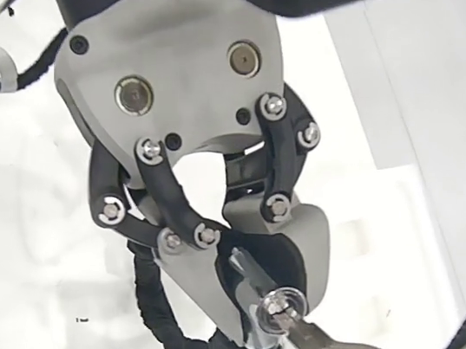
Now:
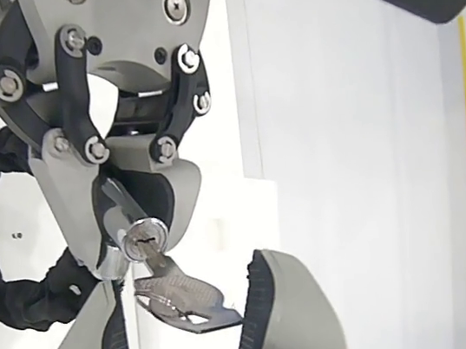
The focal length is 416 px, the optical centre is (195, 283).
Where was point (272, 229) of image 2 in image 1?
[422, 219]
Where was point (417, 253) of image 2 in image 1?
out of view
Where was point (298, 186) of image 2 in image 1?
[460, 153]
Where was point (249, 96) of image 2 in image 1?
[378, 73]
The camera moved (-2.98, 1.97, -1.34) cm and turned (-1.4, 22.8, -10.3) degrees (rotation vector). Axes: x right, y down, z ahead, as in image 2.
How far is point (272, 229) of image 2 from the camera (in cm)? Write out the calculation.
In image 1: (422, 219)
Lens distortion: too large to triangulate
Estimated depth ~ 55.3 cm
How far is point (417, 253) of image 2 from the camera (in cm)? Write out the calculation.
In image 1: out of view, so can't triangulate
Estimated depth ~ 215.2 cm
